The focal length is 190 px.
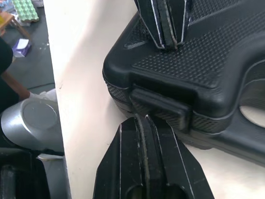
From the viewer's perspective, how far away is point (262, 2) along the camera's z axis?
0.283 ft

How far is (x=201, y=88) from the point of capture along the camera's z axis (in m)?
0.070

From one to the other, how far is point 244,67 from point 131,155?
2.14 inches

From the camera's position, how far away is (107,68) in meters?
0.091

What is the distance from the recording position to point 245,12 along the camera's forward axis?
85 mm

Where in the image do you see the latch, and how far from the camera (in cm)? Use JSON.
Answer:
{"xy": [162, 108], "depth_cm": 8.1}

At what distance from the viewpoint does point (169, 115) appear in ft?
0.268

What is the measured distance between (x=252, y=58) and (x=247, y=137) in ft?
0.102

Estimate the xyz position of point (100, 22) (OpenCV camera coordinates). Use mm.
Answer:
(-32, -77, 192)

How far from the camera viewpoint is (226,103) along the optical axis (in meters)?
0.068

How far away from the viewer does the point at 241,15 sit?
0.085 metres

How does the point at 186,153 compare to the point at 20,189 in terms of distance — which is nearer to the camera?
the point at 186,153

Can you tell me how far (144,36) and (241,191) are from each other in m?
0.087

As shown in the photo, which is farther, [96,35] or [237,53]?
[96,35]

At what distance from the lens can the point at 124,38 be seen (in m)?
0.097

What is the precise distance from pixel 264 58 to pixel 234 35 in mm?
15

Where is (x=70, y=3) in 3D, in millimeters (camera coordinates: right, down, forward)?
(-74, -114, 226)

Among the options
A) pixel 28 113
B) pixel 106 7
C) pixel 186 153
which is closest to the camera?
pixel 186 153
